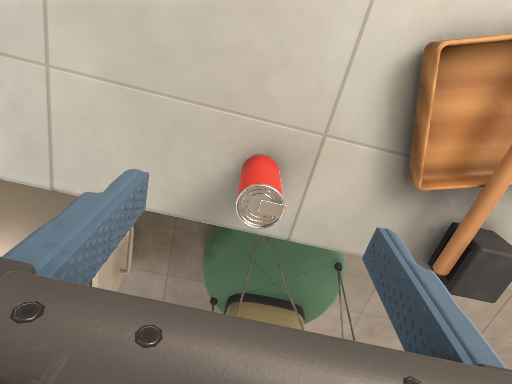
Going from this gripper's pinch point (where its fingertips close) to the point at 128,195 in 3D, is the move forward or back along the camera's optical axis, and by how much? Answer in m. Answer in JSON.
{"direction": "back", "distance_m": 0.030}

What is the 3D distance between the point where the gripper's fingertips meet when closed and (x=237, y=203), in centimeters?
13.4

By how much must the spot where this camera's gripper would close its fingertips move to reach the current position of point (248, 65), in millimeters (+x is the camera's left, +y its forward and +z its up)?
(10, 165, 141)

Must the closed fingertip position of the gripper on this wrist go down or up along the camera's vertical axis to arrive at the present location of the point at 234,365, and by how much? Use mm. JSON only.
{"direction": "down", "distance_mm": 17}

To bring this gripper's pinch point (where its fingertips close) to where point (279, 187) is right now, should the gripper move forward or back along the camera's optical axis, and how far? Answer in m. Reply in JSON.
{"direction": "forward", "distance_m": 0.144}

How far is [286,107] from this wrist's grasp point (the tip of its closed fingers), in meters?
0.21

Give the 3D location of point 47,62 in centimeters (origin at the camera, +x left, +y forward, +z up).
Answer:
(21.3, 31.8, 13.2)

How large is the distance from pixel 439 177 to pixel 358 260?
101.8 cm

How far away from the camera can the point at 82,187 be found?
37.8 centimetres

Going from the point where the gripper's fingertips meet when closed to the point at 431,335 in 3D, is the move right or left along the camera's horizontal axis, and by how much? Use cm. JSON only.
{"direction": "right", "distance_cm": 5.4}

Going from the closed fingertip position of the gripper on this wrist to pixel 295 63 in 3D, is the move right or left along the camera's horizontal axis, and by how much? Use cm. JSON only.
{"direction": "right", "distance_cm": 3.7}

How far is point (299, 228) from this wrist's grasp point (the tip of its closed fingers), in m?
0.26

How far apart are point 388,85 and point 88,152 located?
1.113ft

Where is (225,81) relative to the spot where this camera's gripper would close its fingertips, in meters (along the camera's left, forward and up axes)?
(0.034, 0.172, 0.128)

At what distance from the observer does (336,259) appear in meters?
1.05

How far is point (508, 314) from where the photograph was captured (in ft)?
4.70

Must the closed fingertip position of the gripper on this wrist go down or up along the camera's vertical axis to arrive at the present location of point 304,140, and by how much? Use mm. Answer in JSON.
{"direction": "up", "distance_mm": 70}

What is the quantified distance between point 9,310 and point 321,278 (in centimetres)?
109.0

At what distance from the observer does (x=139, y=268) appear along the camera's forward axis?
1.34 m

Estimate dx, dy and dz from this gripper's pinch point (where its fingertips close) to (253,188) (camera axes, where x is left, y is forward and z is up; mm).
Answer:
(5, 130, 16)
